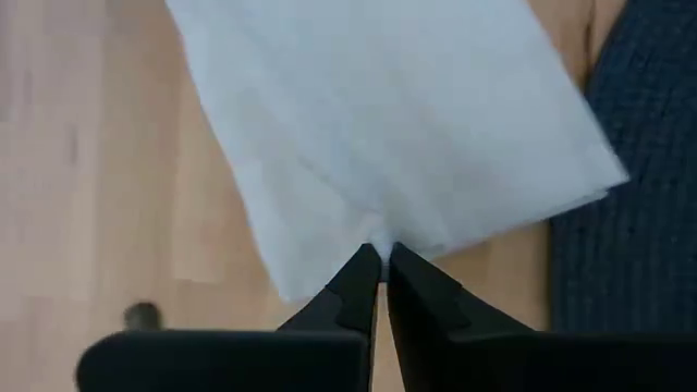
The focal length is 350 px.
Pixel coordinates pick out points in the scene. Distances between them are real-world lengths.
Point column 576, row 237 is how far from point column 153, row 252?
The distance is about 17.0 centimeters.
Guess how far point column 569, row 281 is from the lens.
12.2 centimeters.
Camera distance of point column 106, row 234?
Depth: 16.1 centimeters.
How far off is point column 576, row 237 from whoever took this picture?
Estimated at 12.1 centimeters.
